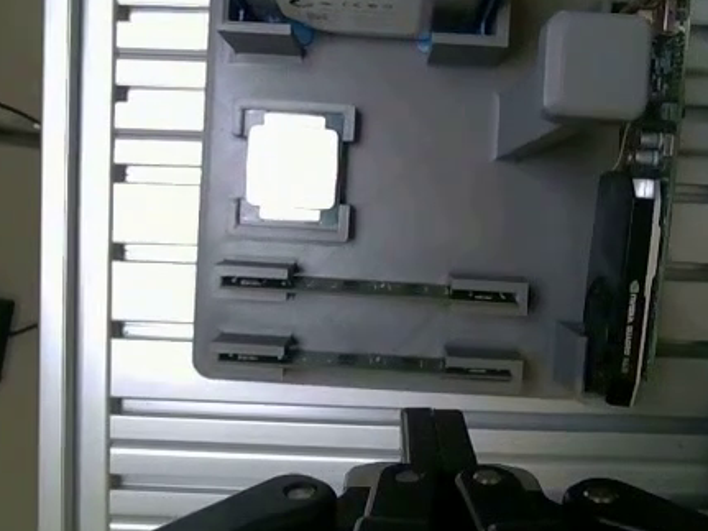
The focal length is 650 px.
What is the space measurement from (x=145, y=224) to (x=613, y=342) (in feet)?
0.752

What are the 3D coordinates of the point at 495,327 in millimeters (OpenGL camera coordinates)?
(69, -30, -315)

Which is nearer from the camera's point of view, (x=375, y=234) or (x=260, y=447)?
(x=375, y=234)

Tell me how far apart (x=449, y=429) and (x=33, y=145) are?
657 millimetres

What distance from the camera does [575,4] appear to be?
302mm

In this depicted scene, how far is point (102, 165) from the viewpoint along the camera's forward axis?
332 mm

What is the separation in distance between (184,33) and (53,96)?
0.074m

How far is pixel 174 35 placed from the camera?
12.78 inches

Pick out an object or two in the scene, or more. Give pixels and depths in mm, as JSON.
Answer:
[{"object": "upright green expansion card", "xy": [648, 198], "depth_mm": 235}, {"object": "ram", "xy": [370, 285], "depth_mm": 316}, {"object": "processor chip", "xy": [293, 166], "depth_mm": 303}, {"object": "grey fixture tray", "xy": [398, 198], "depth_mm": 313}]

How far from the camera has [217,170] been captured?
0.319 m

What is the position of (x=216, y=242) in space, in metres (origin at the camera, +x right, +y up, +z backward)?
(-0.068, 0.012, -0.322)

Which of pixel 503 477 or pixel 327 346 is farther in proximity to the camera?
pixel 327 346

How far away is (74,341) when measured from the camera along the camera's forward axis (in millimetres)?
344

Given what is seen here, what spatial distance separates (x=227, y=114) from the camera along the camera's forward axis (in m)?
0.316

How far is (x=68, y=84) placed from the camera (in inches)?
12.90

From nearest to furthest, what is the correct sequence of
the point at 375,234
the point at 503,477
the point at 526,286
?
the point at 503,477 → the point at 526,286 → the point at 375,234

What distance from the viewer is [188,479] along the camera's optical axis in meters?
0.344

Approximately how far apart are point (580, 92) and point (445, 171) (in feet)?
0.460
